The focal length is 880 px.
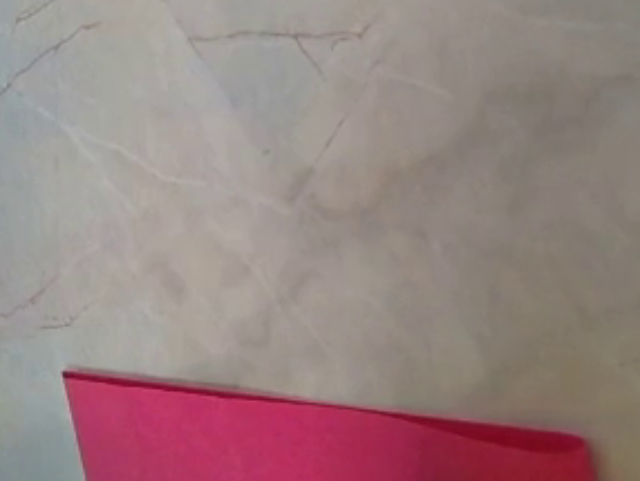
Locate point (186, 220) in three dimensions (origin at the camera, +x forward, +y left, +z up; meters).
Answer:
(0.114, 0.017, 0.003)

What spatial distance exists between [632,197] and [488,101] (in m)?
0.016

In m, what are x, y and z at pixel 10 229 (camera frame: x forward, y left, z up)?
(0.148, 0.050, 0.002)

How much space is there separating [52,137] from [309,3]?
57 millimetres

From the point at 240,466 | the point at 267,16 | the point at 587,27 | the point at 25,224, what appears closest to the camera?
the point at 587,27

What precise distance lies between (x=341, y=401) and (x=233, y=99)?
3.7cm

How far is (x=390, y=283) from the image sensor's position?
9.1 cm

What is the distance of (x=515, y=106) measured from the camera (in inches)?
3.00

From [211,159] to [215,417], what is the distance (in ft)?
0.113

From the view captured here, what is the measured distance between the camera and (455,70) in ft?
0.262

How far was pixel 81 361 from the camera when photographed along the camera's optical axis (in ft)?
0.462

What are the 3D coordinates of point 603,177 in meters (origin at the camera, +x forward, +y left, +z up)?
(0.072, -0.024, 0.005)

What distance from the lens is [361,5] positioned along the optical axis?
8.6 centimetres

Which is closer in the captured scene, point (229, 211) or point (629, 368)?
point (629, 368)

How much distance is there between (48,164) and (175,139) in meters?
0.032

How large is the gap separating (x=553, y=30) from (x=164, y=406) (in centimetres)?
7.9

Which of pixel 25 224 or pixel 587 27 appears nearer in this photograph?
pixel 587 27

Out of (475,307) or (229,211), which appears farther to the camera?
(229,211)

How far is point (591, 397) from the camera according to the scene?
0.254 ft

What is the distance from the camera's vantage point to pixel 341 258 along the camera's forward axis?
0.314 feet

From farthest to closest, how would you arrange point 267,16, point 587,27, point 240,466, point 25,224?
1. point 25,224
2. point 240,466
3. point 267,16
4. point 587,27

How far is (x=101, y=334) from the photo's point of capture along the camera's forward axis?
0.135 m

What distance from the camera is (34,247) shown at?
0.144 m
